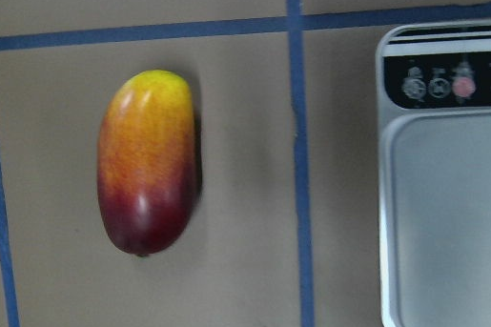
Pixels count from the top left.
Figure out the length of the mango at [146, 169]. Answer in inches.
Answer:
approx. 5.0 inches
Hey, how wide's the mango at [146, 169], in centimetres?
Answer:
approx. 6.6 centimetres
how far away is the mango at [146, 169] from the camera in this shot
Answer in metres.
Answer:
approx. 0.295 metres
